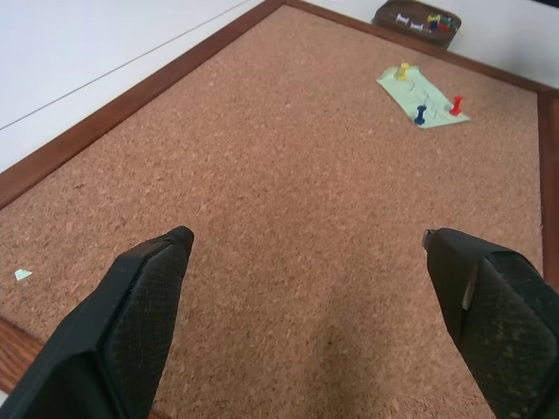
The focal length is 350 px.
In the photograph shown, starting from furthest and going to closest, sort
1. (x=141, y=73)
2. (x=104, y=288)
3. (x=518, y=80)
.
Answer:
(x=518, y=80), (x=141, y=73), (x=104, y=288)

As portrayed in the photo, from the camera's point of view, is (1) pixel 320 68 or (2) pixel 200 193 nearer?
(2) pixel 200 193

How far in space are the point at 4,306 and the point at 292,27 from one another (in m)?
0.31

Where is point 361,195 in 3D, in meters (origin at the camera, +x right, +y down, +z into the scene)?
(0.047, -0.009, 0.199)

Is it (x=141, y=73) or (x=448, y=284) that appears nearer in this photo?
(x=448, y=284)

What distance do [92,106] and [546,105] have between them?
0.37 m

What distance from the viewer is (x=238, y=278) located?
0.517ft

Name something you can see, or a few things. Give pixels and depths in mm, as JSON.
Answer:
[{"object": "small dark reddish-brown tray", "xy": [417, 21], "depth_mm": 373}]

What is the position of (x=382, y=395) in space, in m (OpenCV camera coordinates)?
(0.040, 0.073, 0.135)

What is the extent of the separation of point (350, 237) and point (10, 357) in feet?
0.50

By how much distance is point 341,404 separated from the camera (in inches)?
5.18

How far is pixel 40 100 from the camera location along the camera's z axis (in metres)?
0.24

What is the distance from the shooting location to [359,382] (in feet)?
0.45

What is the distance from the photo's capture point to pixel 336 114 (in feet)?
0.81

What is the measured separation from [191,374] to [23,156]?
0.18 metres

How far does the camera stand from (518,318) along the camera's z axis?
62 mm

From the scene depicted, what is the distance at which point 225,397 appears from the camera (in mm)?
128

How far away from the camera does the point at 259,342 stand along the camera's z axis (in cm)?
14.2
